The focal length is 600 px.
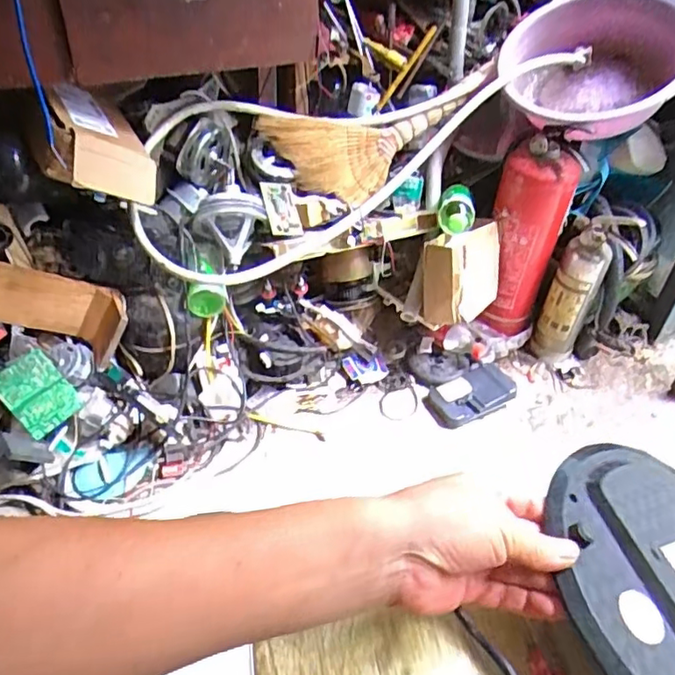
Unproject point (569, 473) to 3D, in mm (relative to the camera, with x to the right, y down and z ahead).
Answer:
(165, 97, 423)

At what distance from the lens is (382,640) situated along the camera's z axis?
1.308 ft

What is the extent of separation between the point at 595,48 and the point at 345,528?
1273mm

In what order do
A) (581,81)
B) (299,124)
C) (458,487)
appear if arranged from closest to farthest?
(458,487) → (299,124) → (581,81)

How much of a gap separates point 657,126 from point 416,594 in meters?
1.236

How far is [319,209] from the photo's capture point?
45.81 inches

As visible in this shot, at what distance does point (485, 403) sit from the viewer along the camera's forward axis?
1195 mm

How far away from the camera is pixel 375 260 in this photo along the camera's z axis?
123.4 cm

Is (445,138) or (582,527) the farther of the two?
(445,138)

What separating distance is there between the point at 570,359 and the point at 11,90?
1.175 m

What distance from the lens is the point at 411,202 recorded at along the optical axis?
124.5 cm

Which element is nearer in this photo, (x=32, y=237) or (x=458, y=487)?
(x=458, y=487)

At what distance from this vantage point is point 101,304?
3.535ft

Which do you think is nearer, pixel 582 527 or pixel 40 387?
pixel 582 527

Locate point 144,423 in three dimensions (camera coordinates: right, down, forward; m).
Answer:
(-0.338, 0.151, 1.040)

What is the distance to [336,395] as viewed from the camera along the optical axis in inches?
48.05

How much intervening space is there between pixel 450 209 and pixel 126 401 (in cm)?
71.3

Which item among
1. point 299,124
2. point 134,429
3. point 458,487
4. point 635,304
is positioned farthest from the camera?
point 635,304

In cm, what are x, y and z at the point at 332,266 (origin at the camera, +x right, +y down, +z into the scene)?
(-1.0, -13.9, 117.6)

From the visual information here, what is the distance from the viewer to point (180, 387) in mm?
1130

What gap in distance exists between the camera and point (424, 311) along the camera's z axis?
45.64 inches

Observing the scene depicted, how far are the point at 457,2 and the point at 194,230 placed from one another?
72.2 cm

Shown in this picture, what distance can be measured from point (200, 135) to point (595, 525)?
0.936 metres
